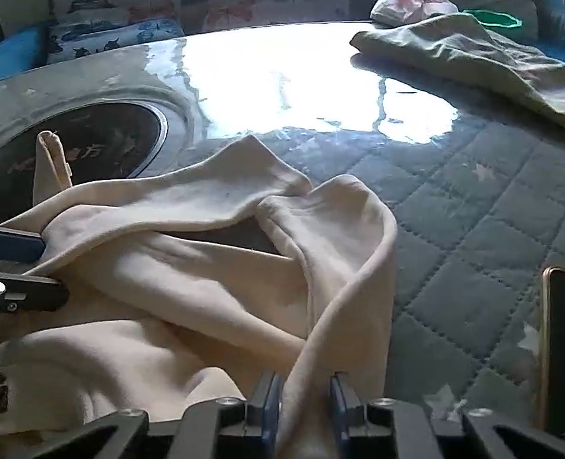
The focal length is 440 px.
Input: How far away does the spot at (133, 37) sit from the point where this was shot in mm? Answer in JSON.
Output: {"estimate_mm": 1616}
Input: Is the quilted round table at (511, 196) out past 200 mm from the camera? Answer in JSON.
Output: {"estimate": true}
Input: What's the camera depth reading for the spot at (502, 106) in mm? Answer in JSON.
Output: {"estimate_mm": 416}
